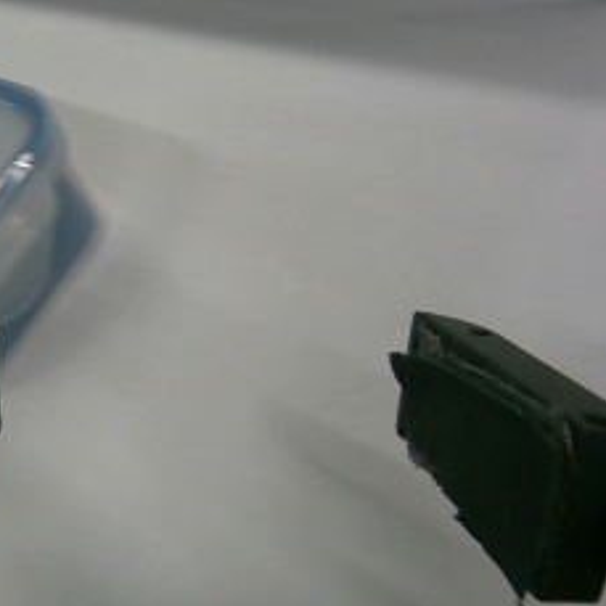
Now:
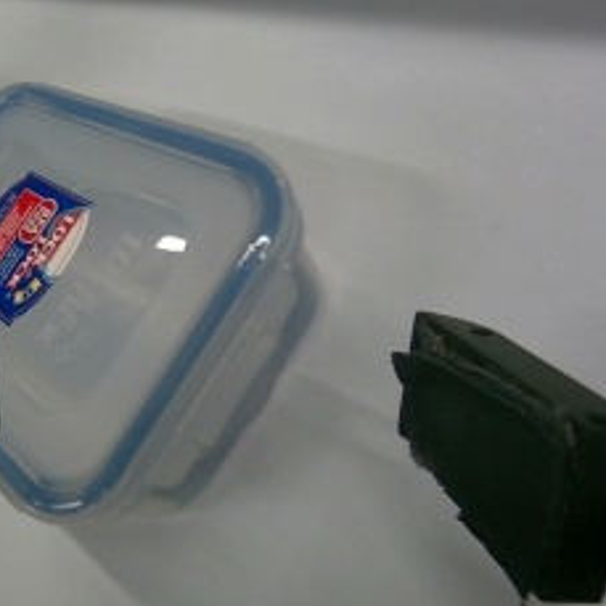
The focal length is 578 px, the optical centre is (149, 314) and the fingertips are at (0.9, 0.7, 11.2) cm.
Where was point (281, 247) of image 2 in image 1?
[44, 162]
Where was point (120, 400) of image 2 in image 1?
out of view
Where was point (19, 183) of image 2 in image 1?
out of view
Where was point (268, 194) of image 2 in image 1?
[37, 122]
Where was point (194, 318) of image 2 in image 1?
out of view
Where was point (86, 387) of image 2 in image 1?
out of view
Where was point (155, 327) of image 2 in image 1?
out of view
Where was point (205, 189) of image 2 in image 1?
out of view
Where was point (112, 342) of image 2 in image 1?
out of view
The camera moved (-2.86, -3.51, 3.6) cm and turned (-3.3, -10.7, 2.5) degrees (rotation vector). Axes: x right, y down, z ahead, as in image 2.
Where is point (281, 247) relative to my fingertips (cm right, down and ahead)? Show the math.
Match in image 1: (44, 162)
Lens distortion: small
Without the rotation = (44, 162) rotated by (3.3, 10.7, -2.5) degrees = (145, 131)
Parallax in x = 145 − 281 = -136 px
Pixels from centre = 145 − 149 = -4 px
Depth = (focal length × move right − pixels from centre × move ahead) / parallax = (578 × (-2.86) − (-4) × 3.6) / (-136) = (-1653.08 − (-14.4)) / (-136) = -1638.68 / (-136) = 12.0 cm
Right of the camera = (x − centre x) × depth / focal length = (281 − 149) × 12.0 / 578 = 2.7 cm
Down from the camera = (y − centre y) × depth / focal length = (247 − 314) × 12.0 / 578 = -1.4 cm
From the fingertips = (right, down, depth) − fingertips = (2.7, -1.4, 12.0) − (0.9, 0.7, 11.2) = (1.8, -2.1, 0.8) cm
Is that point where the fingertips would close? maybe
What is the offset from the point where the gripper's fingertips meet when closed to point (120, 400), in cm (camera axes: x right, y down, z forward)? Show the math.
Match in image 1: out of view, so can't triangulate
Estimated depth ≈ 12.0 cm
Right of the camera = (x − centre x) × depth / focal length = (120 − 149) × 12.0 / 578 = -0.6 cm
Down from the camera = (y − centre y) × depth / focal length = (400 − 314) × 12.0 / 578 = 1.8 cm
From the fingertips = (right, down, depth) − fingertips = (-0.6, 1.8, 12.0) − (0.9, 0.7, 11.2) = (-1.5, 1.1, 0.8) cm
Is that point where the fingertips would close? maybe
